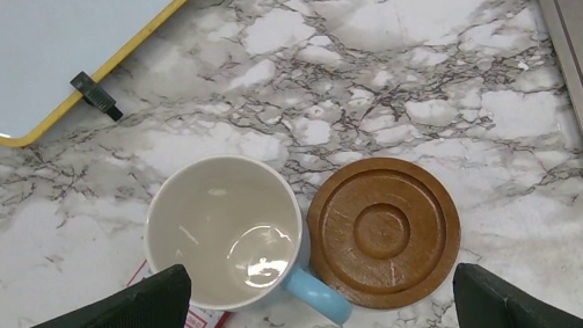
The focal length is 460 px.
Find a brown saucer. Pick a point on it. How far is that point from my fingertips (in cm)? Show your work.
Where the fingertips would meet: at (321, 274), depth ~ 14.9 cm
Brown saucer: at (384, 226), depth ~ 32.6 cm
Forward = object depth - fingertip depth = 32.6 - 14.9 = 17.7 cm
Right of the fingertips ~ 3.6 cm
Down from the fingertips ~ -1.3 cm
Straight-line distance = sqrt(forward**2 + right**2 + down**2) = sqrt(17.7**2 + 3.6**2 + (-1.3)**2) = 18.1 cm
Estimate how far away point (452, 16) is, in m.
0.371
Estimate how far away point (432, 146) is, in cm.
34.5
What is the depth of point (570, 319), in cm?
9.5
